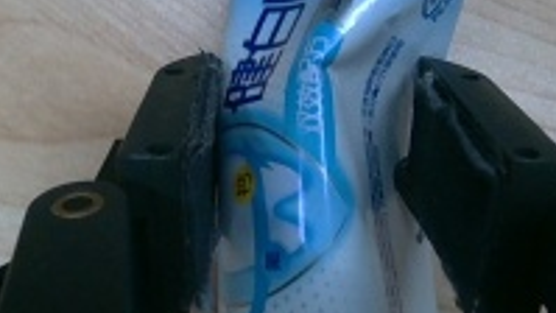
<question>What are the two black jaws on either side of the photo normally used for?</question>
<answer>They are used for gripping and holding objects.</answer>
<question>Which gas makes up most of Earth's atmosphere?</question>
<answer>Nitrogen makes up most of Earth's atmosphere.</answer>
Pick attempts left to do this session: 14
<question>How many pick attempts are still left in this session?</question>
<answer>There are 14 pick attempts left.</answer>
<question>Let me know the depth of the toothpaste tube @ column 347, row 99. In inches, please. Digits only.</question>
<answer>3.5</answer>
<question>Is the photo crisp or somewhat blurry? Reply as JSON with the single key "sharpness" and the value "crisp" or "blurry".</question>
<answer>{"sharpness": "blurry"}</answer>
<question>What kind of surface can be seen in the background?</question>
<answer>Light wood-grain surface</answer>
